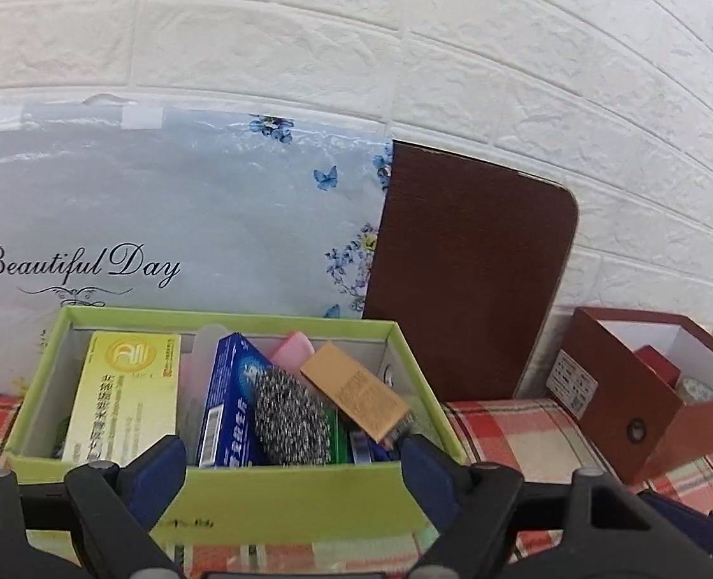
Query: At what distance from the camera does the steel-wool scrubber at pixel 291,416 appear?
1. 27.7 cm
2. 57.7 cm
3. 13.2 cm
4. 120.5 cm
Result: 1. 27.7 cm
Query: Need the farther of the brown board at pixel 466,266 and the lime-green open box at pixel 288,502 from the camera.
1. the brown board
2. the lime-green open box
Result: 1. the brown board
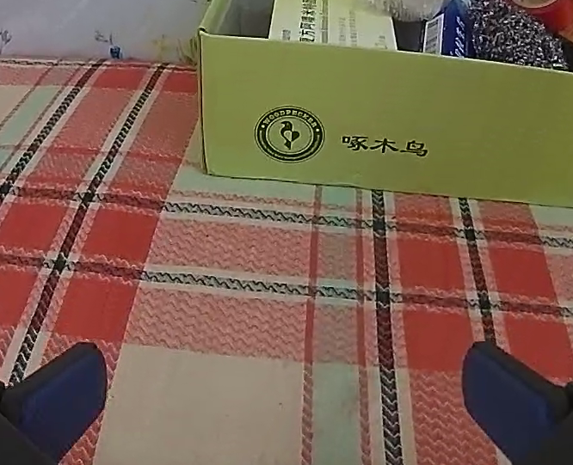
Query: At what distance from the camera does the light green cardboard box at pixel 447,137 appear?
1. 69.8 cm
2. 32.8 cm
Result: 2. 32.8 cm
Query: Need the farther of the point at 350,182 and the point at 105,266 from the camera.
1. the point at 350,182
2. the point at 105,266
Result: 1. the point at 350,182
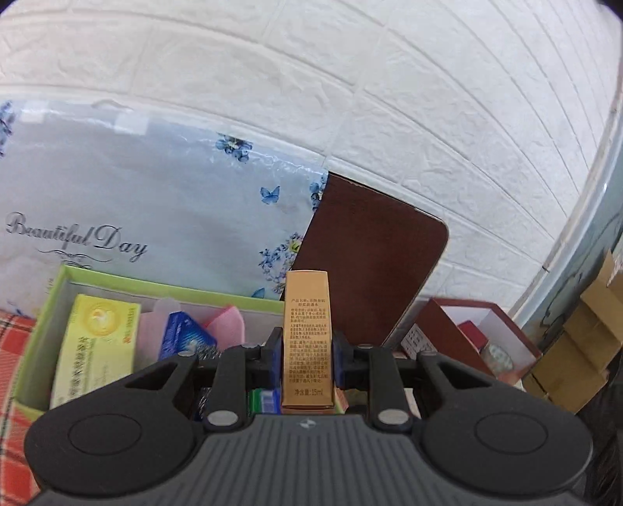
Query: At what distance from the camera does the point at 135,174 appear?
1. 9.9 cm
2. 20.8 cm
Result: 2. 20.8 cm
Query: Need the farther of the gold carton at pixel 308,339 and the blue packet at pixel 187,339 from the camera.
1. the gold carton
2. the blue packet
Result: 2. the blue packet
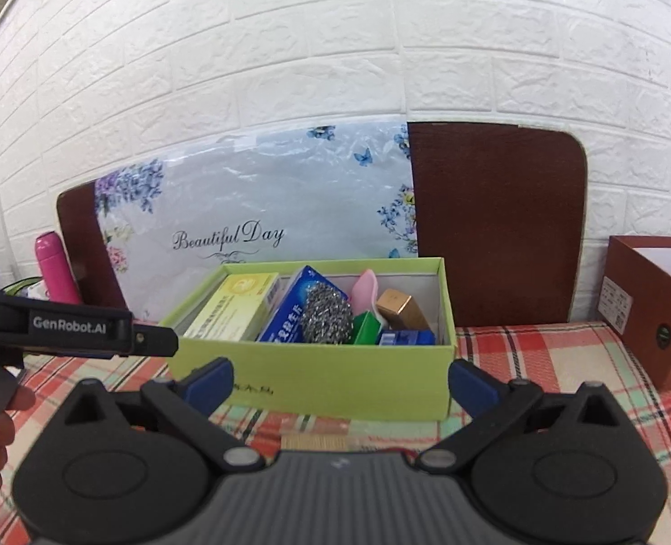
Query: At what distance from the camera does the blue carton at pixel 289,311 appear?
1. 57.5 cm
2. 109.1 cm
3. 30.3 cm
4. 15.9 cm
Result: 3. 30.3 cm
